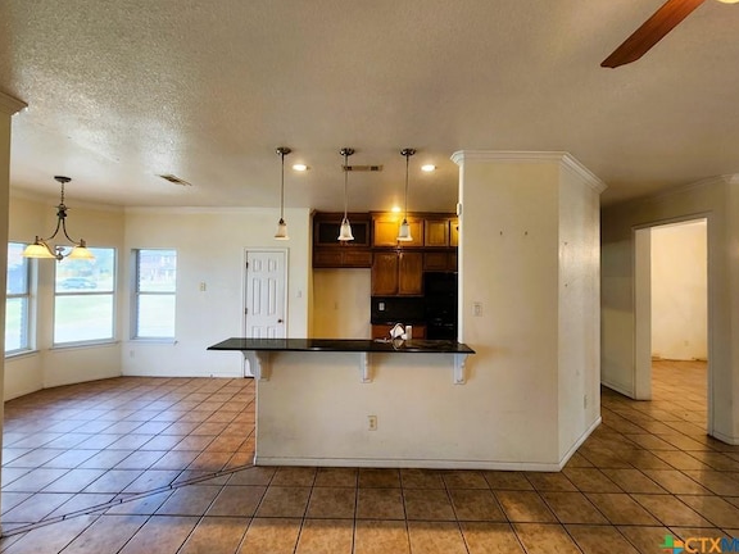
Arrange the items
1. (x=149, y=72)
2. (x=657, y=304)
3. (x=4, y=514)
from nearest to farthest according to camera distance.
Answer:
1. (x=149, y=72)
2. (x=4, y=514)
3. (x=657, y=304)

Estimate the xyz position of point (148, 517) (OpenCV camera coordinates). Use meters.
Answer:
(-1.41, 1.53, 2.34)

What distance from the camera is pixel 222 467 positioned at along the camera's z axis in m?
2.96

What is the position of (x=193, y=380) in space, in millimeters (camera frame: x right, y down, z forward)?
(-2636, 1531, 5425)

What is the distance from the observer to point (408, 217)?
5.44 metres

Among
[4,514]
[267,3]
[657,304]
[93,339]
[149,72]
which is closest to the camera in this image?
[267,3]

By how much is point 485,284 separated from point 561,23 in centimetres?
189

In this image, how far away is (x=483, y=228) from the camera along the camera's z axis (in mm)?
2957

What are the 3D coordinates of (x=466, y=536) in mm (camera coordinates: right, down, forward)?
(573, 1538, 2206)

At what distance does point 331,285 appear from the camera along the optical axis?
19.8ft

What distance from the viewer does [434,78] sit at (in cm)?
179

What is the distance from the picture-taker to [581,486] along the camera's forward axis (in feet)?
9.01

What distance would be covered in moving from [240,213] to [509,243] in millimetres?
4100

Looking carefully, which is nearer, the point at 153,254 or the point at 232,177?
the point at 232,177

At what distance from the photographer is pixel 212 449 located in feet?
10.7

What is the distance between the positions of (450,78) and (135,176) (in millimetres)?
3445

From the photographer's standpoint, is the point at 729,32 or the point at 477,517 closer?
the point at 729,32

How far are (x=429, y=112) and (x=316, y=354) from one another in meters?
2.01

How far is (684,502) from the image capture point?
2.58m

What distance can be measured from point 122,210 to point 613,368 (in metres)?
7.54

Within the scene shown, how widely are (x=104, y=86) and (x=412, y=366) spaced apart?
8.95 ft

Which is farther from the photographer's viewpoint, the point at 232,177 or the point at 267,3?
the point at 232,177

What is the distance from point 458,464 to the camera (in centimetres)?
298
